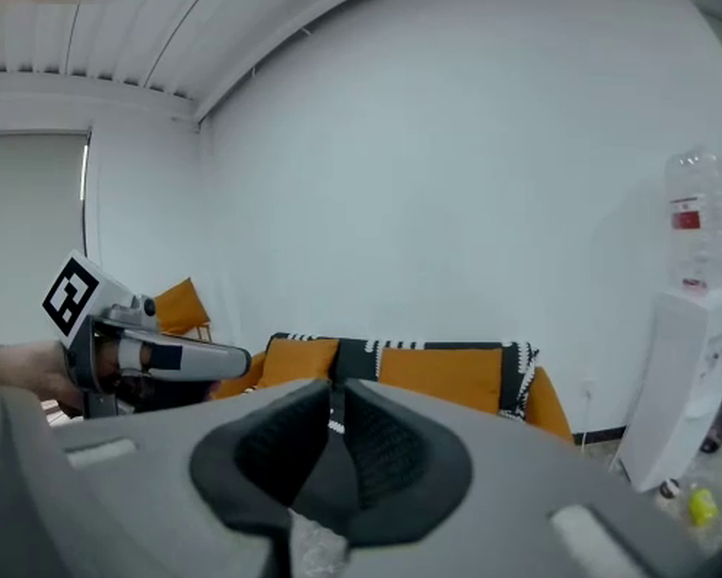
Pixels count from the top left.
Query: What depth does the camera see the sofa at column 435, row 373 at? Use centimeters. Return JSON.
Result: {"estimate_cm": 94.0}
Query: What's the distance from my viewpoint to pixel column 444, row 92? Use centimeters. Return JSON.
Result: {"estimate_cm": 89.1}
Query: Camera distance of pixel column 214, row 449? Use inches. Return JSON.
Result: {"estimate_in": 1.8}
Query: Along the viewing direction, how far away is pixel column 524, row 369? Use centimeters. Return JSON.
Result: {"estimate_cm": 86.5}
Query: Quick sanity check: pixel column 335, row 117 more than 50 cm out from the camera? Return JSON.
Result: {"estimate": true}
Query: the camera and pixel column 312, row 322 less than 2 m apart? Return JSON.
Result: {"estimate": true}
